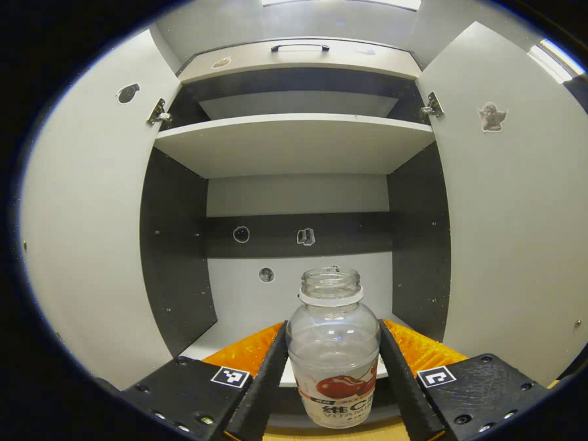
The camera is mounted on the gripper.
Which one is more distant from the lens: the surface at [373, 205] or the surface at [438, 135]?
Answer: The surface at [373, 205].
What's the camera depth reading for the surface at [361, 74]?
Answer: 305 millimetres.
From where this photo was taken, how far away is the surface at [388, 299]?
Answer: 480 millimetres.
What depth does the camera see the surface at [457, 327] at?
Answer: 208 millimetres.
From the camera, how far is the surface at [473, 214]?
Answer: 206 millimetres.
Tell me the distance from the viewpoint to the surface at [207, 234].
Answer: 499 millimetres.
